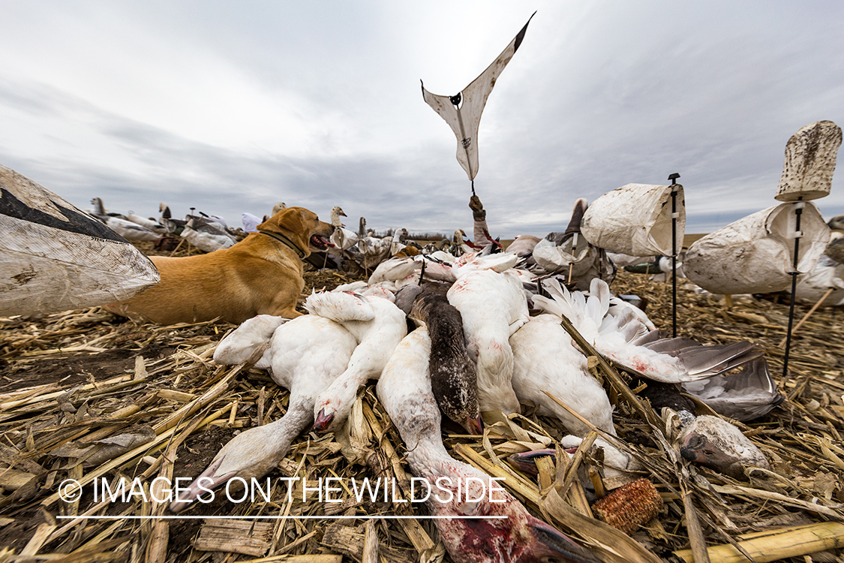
the depth at the yellow labrador dog in centimetres?

121.1 centimetres.

I'd like the distance from the camera to the point at x=615, y=217. (in centimetres)

101.7 centimetres.

So how far is the point at x=730, y=456 from the yellow labrador dog near x=235, y=276 in centimetres?

138.1 centimetres.

Depth reading at the point at x=730, y=456 in centimetres?

57.5 centimetres.

